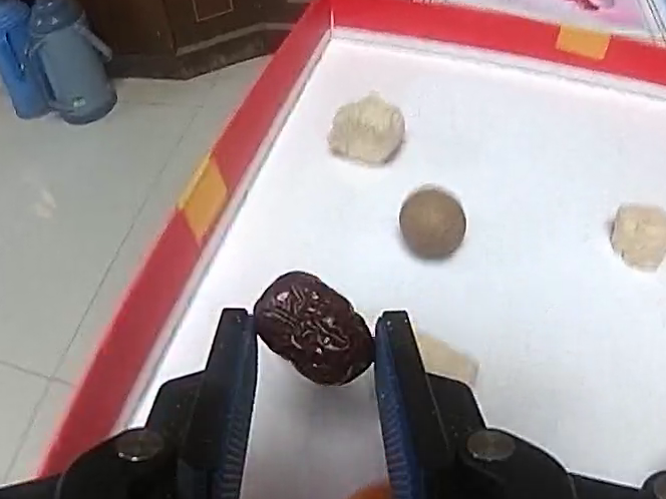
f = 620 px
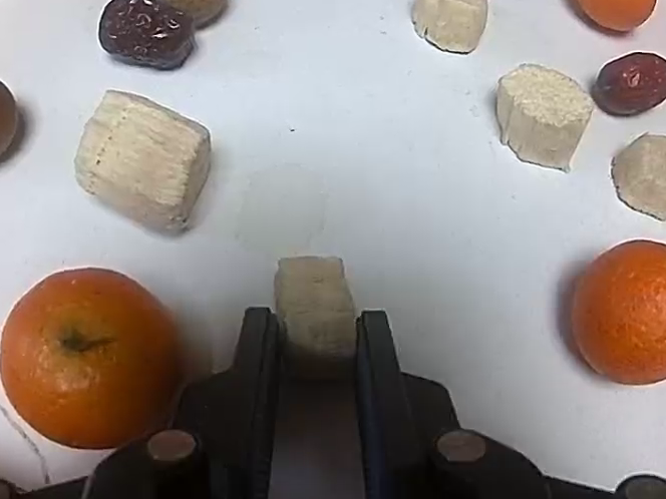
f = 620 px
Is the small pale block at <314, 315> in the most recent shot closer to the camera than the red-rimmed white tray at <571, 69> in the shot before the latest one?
Yes
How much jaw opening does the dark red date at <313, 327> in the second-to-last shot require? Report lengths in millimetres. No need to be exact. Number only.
17
